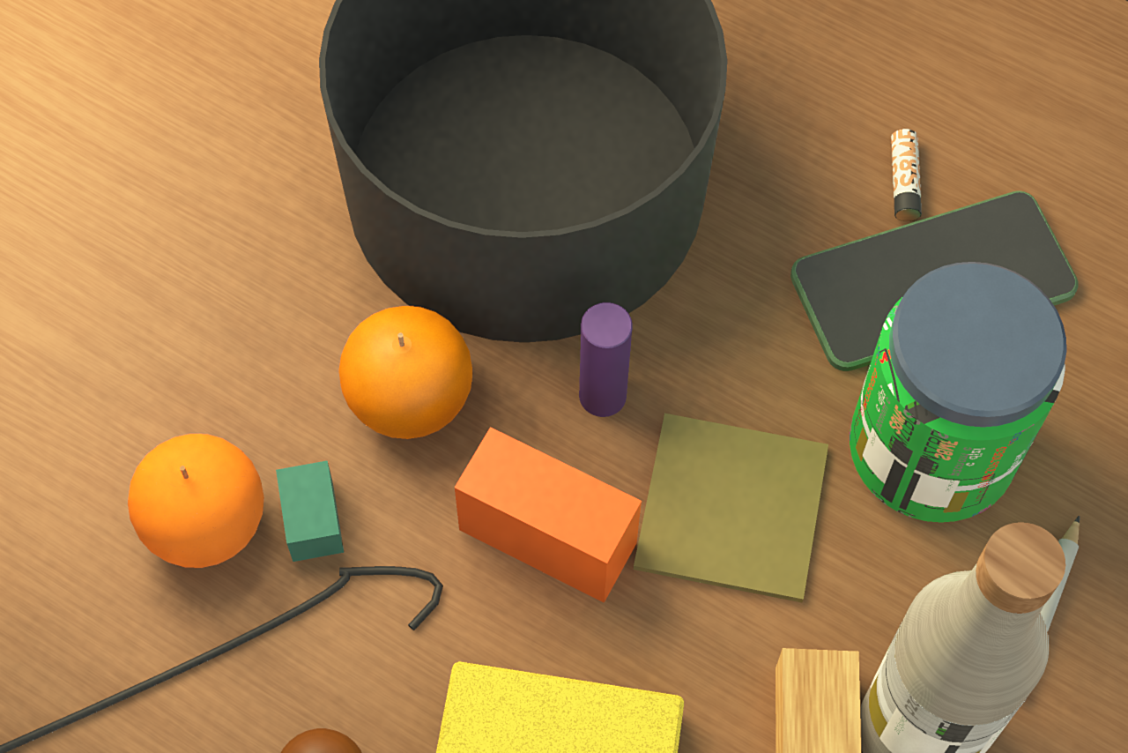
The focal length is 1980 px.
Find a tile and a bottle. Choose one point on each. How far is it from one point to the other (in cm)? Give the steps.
Tile: pixel (731, 508), depth ≈ 98.5 cm
Bottle: pixel (967, 651), depth ≈ 78.3 cm
Gap across the image ≈ 8.7 cm
Depth gap = 98.5 − 78.3 = 20.2 cm
Total distance = √(gap across the image² + depth gap²) = √(8.7² + 20.2²) = 22.0 cm
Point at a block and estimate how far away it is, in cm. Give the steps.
Position in the image: (309, 510)
Edge pixels: (302, 464), (316, 556)
Size in the image = √((316 − 302)² + (556 − 464)²) = 93 px
True size ≈ 4.6 cm
Depth = focal length × true size / size in the image = 1980 × 4.6 / 93 = 97.9 cm
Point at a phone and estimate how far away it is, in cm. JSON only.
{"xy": [900, 256], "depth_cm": 104.5}
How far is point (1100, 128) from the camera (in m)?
1.090
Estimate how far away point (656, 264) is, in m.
1.010
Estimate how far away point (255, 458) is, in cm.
100.1
